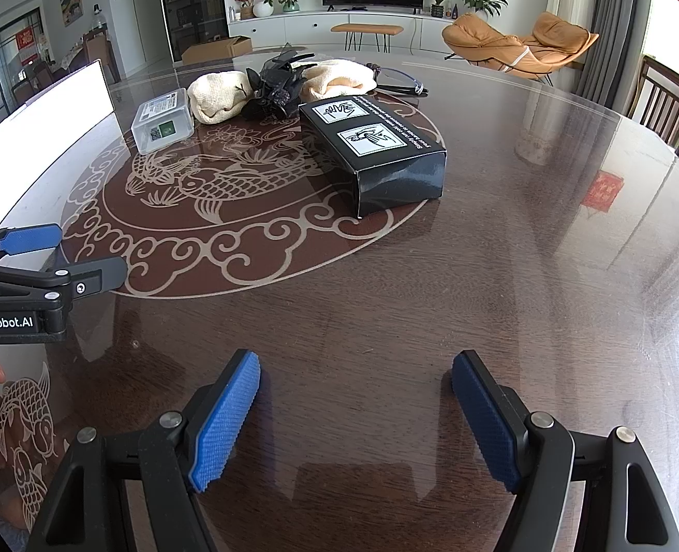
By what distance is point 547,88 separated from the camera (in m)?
0.376

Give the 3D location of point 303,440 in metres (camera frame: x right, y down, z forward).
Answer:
(-0.014, 0.060, 0.106)

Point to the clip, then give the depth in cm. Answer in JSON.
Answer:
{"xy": [275, 88], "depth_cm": 24.3}

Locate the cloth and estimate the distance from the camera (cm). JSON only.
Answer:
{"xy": [218, 95], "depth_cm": 24.6}

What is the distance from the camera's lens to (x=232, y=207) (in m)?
0.189

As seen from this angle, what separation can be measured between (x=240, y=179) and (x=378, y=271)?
0.121 m

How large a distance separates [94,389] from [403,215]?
0.630 ft

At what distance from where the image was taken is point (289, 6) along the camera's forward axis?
2.073 metres

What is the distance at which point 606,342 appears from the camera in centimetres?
11.9

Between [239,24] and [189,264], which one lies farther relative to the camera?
[239,24]

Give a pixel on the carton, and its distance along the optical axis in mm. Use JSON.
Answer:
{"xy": [374, 149], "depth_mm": 161}

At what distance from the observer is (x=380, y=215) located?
17.8cm

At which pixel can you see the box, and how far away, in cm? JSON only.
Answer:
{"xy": [162, 126], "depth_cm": 23.8}

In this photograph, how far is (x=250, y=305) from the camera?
14.3 cm

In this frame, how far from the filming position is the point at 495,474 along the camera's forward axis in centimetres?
6.5

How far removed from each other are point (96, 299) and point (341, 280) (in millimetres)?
146

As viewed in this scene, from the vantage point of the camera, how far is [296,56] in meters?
0.256

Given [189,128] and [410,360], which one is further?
[189,128]

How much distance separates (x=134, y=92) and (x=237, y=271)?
564 millimetres

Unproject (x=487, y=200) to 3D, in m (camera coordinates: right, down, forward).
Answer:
(0.095, -0.049, 0.186)

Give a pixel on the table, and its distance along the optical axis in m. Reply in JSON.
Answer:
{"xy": [503, 253], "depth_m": 0.157}
